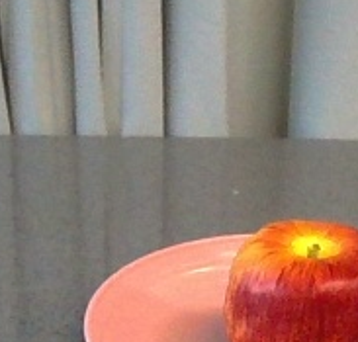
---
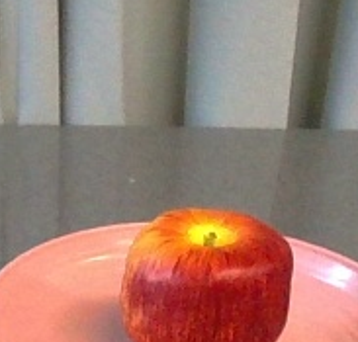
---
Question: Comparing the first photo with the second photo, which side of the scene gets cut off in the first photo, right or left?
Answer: right

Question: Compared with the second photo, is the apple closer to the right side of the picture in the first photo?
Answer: yes

